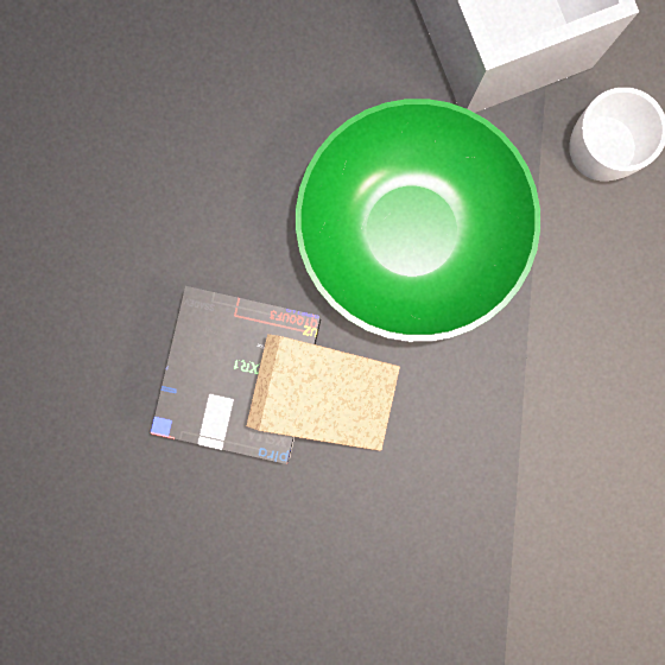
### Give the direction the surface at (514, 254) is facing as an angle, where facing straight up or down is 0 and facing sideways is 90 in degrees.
60 degrees.

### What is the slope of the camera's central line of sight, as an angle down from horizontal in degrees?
87 degrees.

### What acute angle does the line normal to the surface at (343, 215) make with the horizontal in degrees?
55 degrees.

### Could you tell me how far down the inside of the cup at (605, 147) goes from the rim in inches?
1.4 in.

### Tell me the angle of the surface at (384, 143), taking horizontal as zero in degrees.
49 degrees.

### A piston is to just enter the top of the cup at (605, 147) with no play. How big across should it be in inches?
1.7 in.

